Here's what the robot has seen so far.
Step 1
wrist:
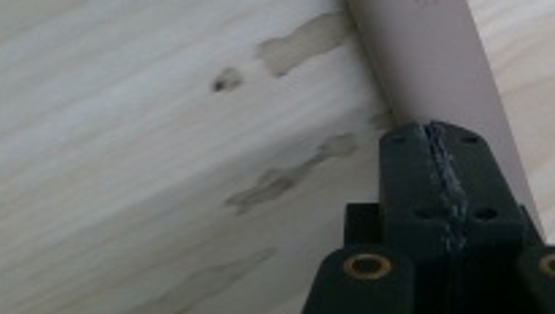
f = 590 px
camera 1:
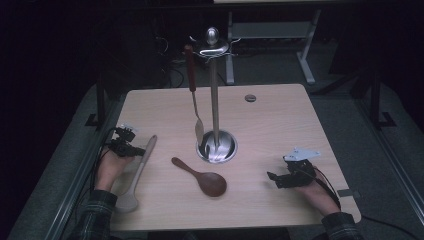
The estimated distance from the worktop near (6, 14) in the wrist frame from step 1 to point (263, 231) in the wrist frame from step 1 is 0.069 m.
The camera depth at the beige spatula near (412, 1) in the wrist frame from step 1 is 0.096 m.
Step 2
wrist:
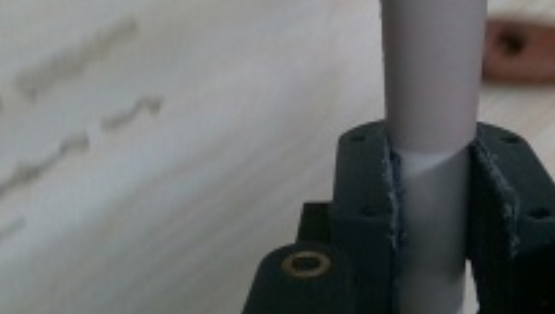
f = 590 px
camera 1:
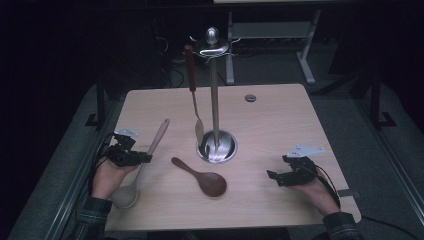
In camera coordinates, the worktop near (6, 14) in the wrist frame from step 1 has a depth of 0.130 m.
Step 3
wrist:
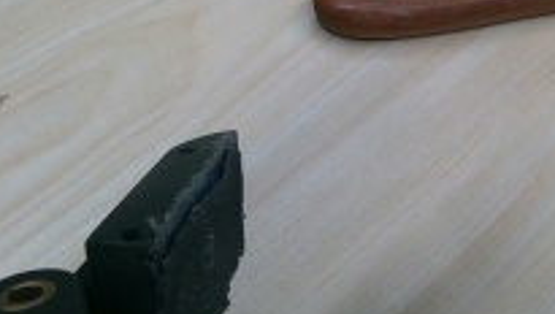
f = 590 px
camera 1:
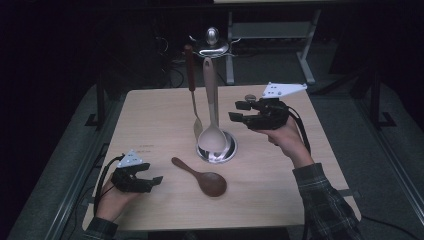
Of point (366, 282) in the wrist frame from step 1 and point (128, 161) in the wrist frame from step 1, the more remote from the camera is point (128, 161) in the wrist frame from step 1.
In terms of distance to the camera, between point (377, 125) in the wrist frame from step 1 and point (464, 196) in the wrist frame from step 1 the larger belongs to point (377, 125) in the wrist frame from step 1.
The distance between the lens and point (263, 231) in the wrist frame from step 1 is 0.121 m.
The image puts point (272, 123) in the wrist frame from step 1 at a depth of 0.123 m.
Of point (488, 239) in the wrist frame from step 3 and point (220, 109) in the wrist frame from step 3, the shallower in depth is point (488, 239) in the wrist frame from step 3.
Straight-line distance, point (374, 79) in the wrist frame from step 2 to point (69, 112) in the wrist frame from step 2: 0.092 m.
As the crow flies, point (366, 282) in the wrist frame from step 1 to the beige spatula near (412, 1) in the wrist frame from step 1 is 0.050 m.
